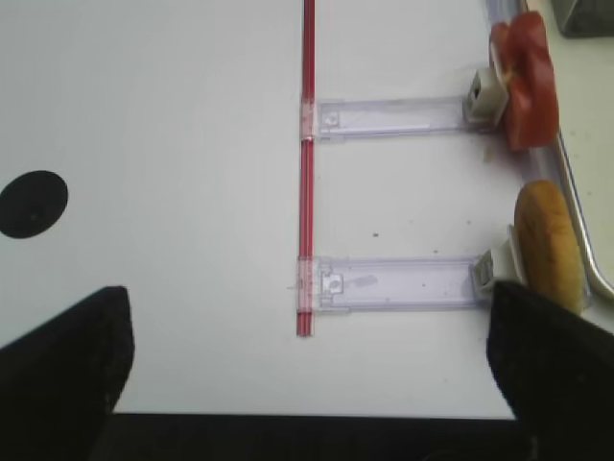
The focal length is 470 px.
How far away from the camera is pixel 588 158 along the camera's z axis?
14.01 inches

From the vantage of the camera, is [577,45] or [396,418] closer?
[396,418]

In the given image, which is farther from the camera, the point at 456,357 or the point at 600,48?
the point at 600,48

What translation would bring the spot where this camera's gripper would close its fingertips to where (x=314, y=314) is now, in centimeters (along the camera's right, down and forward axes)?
(0.3, 4.6, 20.4)

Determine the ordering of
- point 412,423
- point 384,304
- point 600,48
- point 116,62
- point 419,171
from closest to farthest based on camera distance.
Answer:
point 412,423, point 384,304, point 419,171, point 600,48, point 116,62

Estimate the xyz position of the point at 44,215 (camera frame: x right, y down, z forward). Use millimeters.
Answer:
(-209, 6, 376)

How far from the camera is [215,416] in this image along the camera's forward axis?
0.995ft

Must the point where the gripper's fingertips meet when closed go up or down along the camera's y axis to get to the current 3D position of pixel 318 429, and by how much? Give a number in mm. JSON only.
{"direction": "down", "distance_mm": 111}

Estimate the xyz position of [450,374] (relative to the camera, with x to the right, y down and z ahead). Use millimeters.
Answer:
(91, 106, 303)

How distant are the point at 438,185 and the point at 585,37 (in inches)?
7.55

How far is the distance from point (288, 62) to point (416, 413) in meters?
0.299

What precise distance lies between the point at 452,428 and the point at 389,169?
18.5 cm

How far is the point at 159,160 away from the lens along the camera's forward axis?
389 millimetres

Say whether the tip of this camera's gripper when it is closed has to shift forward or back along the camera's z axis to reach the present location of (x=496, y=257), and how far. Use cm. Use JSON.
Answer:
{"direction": "forward", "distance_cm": 16.5}

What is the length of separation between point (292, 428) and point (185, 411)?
0.070 metres

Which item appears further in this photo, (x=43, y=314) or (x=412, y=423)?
(x=43, y=314)

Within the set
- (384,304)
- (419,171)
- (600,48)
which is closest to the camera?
(384,304)

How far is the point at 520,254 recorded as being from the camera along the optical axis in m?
0.276

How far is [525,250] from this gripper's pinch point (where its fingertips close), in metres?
0.196

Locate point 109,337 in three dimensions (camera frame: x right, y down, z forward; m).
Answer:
(-0.045, 0.029, 0.107)

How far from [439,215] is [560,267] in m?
0.119

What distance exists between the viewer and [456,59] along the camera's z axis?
0.407 meters

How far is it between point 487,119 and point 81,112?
1.127ft

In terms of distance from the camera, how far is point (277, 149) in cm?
38.4

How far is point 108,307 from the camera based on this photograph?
106 millimetres

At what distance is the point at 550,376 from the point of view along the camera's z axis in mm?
94

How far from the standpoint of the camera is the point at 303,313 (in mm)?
326
